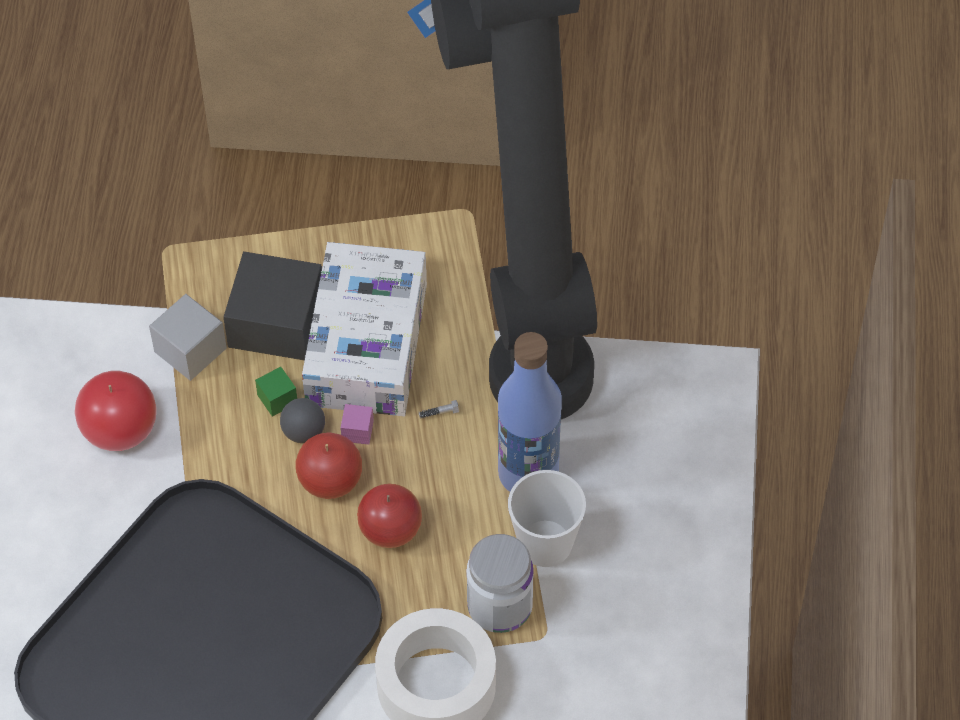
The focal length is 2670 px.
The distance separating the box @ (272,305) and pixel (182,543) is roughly 0.9 ft.
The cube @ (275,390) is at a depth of 8.7 ft.
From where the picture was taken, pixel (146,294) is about 11.8 ft away.
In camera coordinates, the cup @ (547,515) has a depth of 8.5 ft.
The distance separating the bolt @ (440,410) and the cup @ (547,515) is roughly 0.5 ft.
